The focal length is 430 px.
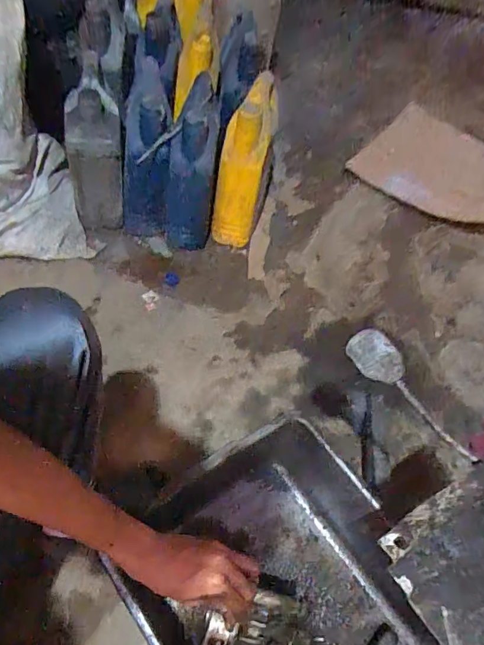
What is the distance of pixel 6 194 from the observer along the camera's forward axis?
882 mm

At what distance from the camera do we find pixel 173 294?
100.6cm

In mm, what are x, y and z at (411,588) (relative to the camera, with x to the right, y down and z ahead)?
(148, 235, 354)

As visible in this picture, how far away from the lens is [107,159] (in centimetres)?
98.7

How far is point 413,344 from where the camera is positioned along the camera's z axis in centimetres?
106.1

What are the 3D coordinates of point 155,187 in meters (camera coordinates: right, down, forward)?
(-0.201, -0.269, 1.010)

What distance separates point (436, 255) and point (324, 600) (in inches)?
38.04

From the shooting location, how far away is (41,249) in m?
0.963

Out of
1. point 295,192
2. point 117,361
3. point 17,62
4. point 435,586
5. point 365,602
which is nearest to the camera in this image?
point 435,586

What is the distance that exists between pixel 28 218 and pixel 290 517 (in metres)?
0.826

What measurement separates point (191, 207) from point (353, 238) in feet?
1.401

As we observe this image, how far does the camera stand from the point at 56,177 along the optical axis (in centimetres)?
98.4

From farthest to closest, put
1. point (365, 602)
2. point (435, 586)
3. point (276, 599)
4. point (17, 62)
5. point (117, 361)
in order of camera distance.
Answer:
point (17, 62), point (117, 361), point (365, 602), point (276, 599), point (435, 586)

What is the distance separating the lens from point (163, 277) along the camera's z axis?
101.9 centimetres

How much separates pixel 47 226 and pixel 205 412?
55.0cm

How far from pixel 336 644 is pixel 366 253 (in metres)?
0.942

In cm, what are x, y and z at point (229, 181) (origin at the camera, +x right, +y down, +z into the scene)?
(-4.3, -28.1, 105.9)

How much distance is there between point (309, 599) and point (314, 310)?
64.8 cm

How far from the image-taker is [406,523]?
37.0 cm

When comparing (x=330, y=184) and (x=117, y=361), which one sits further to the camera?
(x=330, y=184)

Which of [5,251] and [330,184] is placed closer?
[5,251]

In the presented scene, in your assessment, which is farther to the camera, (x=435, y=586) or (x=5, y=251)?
(x=5, y=251)

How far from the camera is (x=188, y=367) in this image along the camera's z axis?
35.46 inches
